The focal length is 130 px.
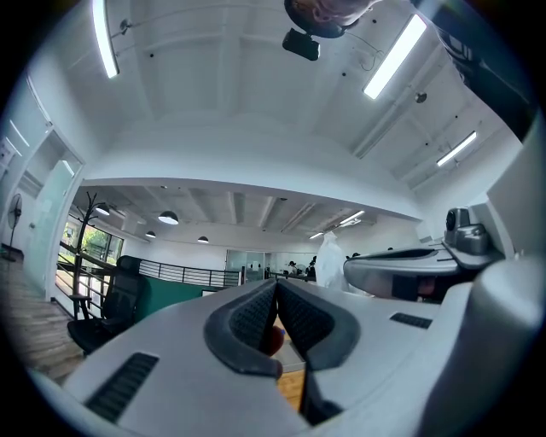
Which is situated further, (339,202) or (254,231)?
(254,231)

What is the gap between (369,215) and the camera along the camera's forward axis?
4642 mm

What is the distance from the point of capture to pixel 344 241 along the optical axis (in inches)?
233.45

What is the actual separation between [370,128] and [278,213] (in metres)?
4.623

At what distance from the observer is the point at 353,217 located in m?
4.295

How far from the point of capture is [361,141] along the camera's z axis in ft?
7.656

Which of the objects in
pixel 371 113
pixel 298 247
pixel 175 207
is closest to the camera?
pixel 371 113

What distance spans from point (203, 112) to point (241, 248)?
607.4 cm

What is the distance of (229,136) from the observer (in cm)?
184.6

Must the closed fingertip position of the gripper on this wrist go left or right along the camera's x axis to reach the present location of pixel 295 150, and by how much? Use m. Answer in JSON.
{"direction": "right", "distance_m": 0.378}

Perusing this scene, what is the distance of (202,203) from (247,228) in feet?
9.477

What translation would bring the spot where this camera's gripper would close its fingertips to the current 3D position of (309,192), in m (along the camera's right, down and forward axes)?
(0.499, -0.402, 1.637)

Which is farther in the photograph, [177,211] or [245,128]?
[177,211]

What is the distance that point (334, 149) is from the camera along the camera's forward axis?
2.352m

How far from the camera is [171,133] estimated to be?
1.638 meters

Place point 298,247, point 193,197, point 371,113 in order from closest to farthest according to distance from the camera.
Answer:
1. point 371,113
2. point 193,197
3. point 298,247

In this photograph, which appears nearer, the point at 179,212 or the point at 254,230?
the point at 179,212

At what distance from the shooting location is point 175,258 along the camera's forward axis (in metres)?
5.551

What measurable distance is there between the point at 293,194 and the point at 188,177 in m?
1.388

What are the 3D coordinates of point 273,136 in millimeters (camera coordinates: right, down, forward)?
(7, -1417, 2051)

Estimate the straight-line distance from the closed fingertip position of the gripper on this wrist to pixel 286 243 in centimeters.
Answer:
737.4

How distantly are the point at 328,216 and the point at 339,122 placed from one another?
4.187 metres

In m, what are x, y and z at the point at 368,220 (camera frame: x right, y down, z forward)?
(3.880, 0.137, 4.556)

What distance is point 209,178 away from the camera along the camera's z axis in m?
1.478

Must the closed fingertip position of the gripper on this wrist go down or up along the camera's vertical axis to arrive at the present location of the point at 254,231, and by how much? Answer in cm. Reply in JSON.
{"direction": "down", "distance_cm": 76.4}

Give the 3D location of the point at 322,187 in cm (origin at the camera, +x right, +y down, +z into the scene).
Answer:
(75.9, -45.7, 186.0)

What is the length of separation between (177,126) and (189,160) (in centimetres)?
103.0
